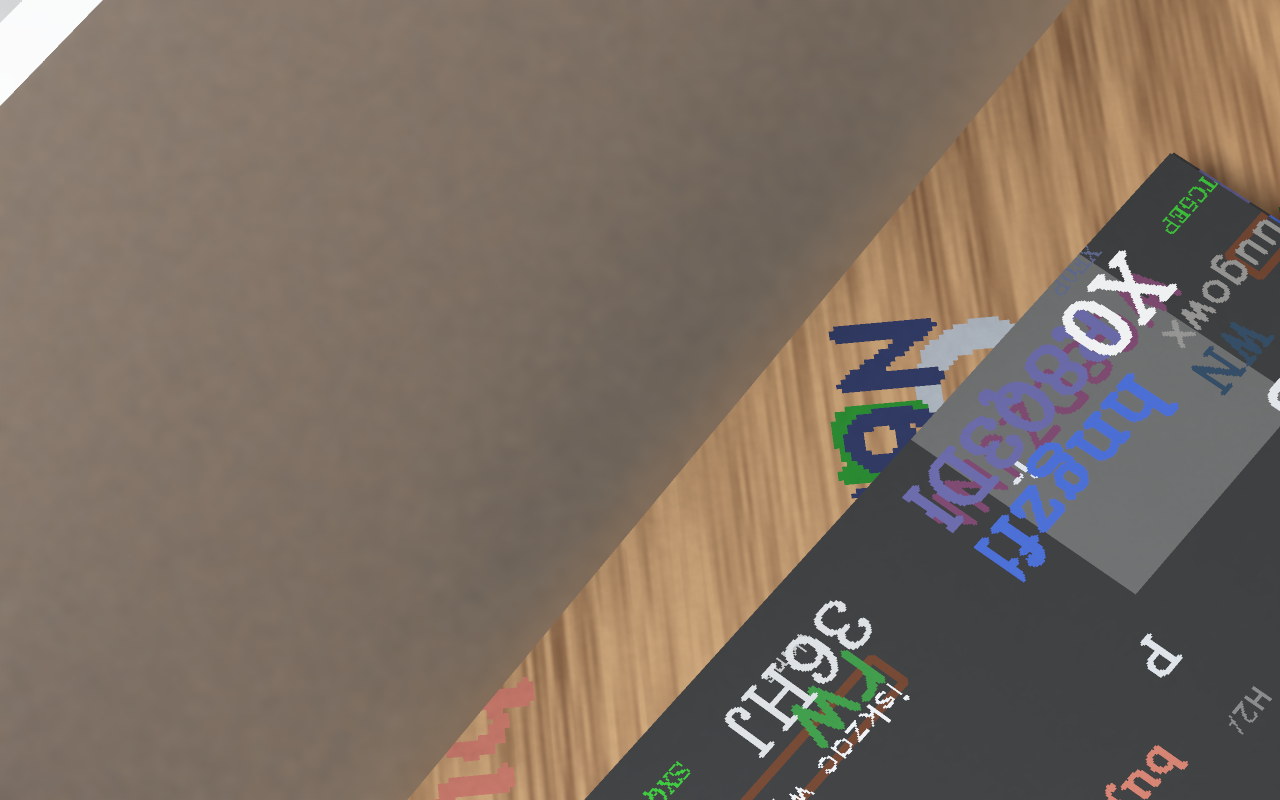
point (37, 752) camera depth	0.48 metres
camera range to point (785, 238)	0.61 metres
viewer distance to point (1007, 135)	0.65 metres
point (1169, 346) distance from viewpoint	0.61 metres
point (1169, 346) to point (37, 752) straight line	0.20 metres
